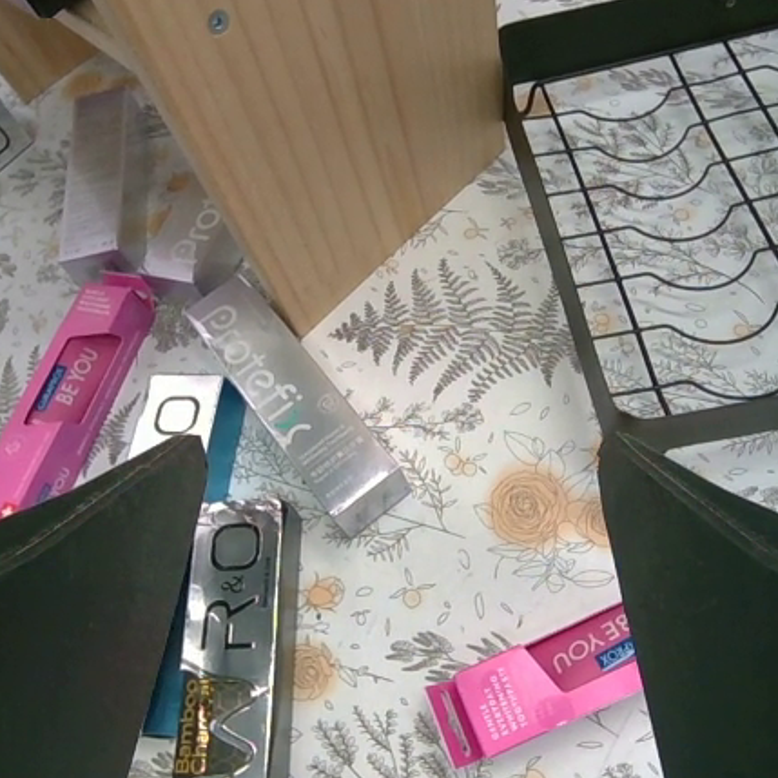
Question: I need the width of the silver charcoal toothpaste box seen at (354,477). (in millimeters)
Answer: about 41mm

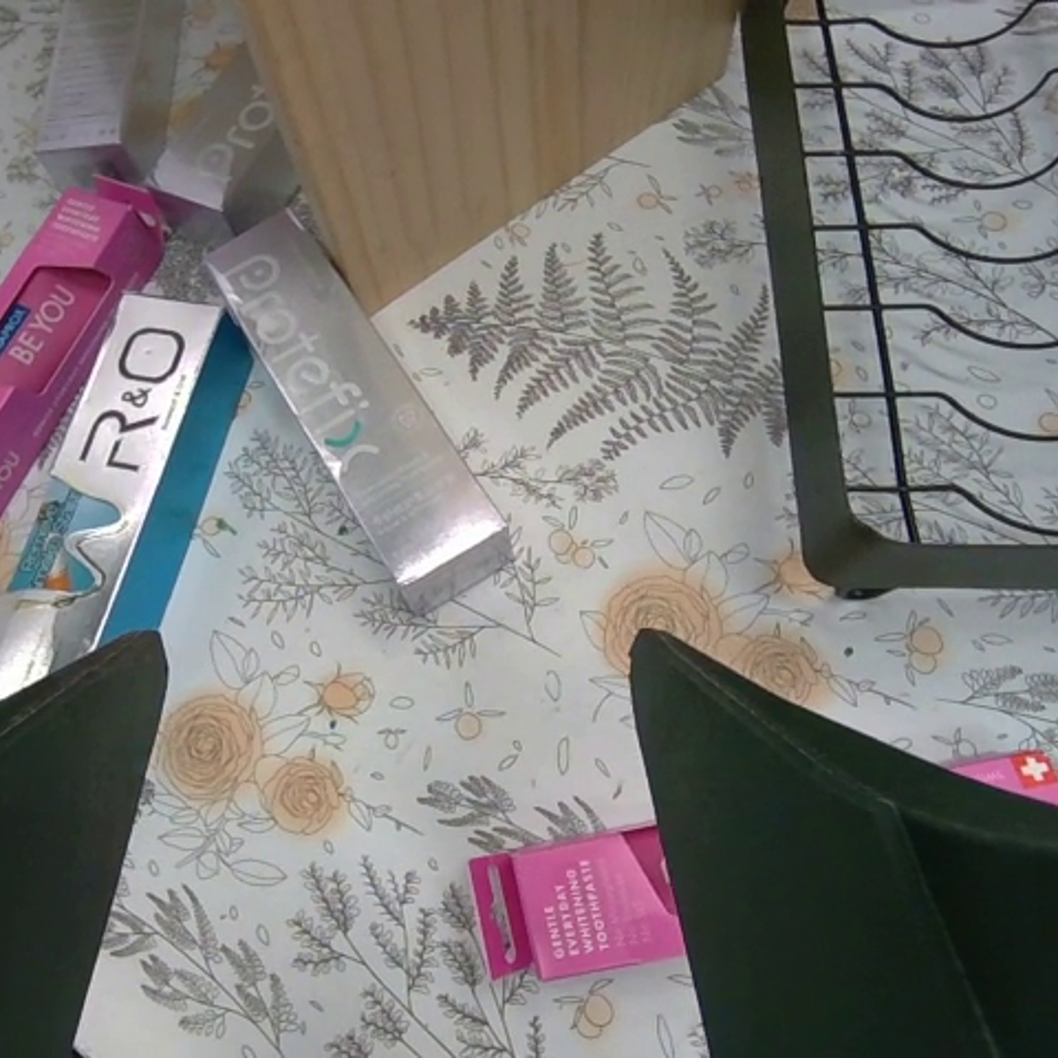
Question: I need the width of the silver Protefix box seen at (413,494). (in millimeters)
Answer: about 41mm

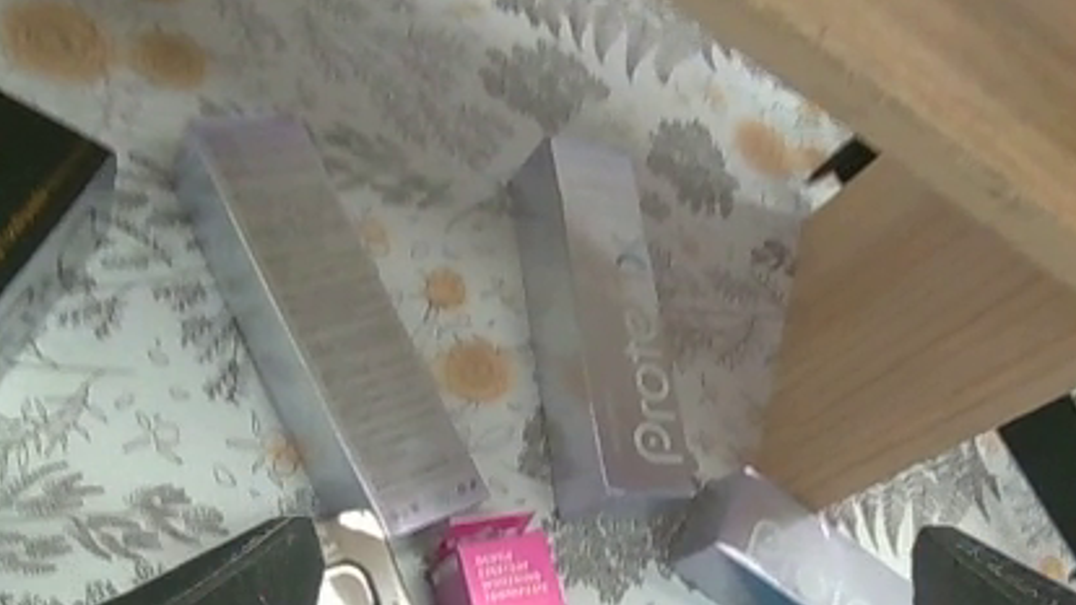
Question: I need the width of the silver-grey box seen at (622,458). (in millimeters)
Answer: about 56mm

